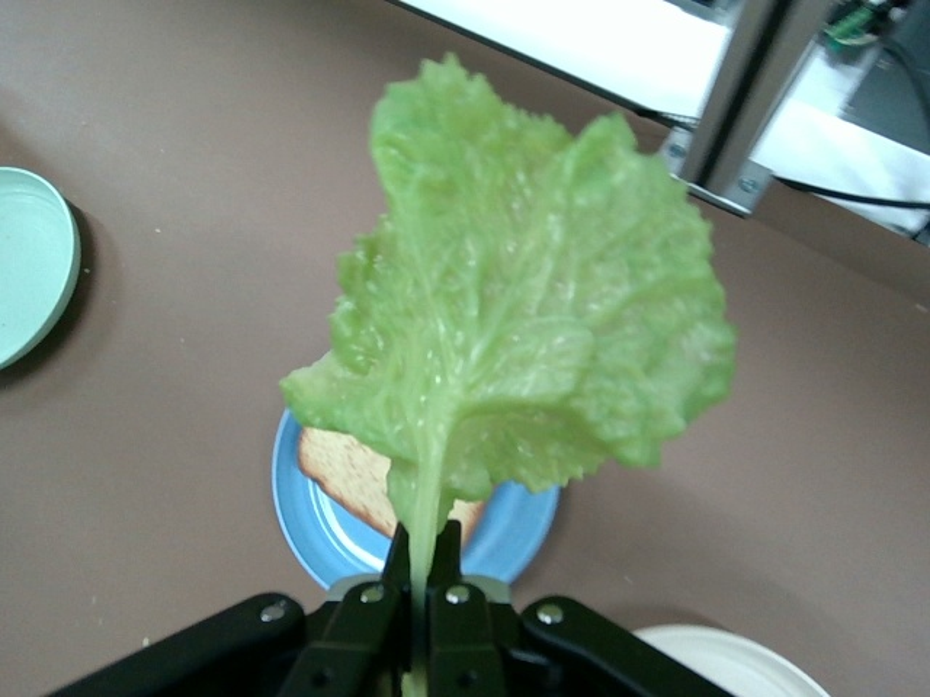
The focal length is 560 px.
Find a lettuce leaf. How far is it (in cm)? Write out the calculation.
Pixel: (523, 318)
Opposite edges: (296, 415), (674, 179)
Size in the image = √((674 - 296)² + (415 - 179)²) = 446 px
Physical size ≈ 11.5 cm
Distance = focal length · physical size / size in the image = 560 · 11.5 / 446 = 14.4 cm
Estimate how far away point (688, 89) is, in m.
0.44
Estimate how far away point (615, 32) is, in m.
0.47
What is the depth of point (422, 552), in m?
0.13
